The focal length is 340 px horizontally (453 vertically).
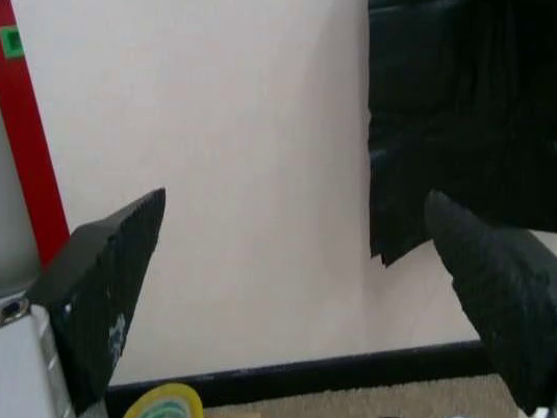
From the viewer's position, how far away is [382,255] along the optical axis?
0.47m

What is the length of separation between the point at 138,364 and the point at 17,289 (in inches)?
16.78

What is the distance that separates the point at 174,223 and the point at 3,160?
472 millimetres

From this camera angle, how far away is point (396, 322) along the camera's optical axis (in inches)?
22.77

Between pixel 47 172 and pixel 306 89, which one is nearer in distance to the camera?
pixel 306 89

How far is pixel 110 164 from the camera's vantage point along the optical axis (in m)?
0.50

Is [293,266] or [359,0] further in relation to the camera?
[293,266]

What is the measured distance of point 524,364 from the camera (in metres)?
0.08

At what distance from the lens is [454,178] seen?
48.3 cm

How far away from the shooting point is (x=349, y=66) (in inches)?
18.61

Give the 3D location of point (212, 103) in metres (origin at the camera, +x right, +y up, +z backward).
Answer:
(-0.094, 0.114, -0.481)

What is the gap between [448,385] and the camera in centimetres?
58.8

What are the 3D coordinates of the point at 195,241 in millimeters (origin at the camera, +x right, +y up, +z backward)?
(-132, -38, -534)

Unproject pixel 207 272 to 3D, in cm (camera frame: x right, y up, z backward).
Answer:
(-11.4, -7.7, -54.8)

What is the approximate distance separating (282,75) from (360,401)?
16.76 inches

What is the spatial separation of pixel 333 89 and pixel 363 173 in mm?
106

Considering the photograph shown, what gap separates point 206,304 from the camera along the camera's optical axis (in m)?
0.56

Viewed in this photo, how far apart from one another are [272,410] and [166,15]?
503mm

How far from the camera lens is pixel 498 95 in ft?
1.49

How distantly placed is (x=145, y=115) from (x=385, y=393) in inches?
20.55
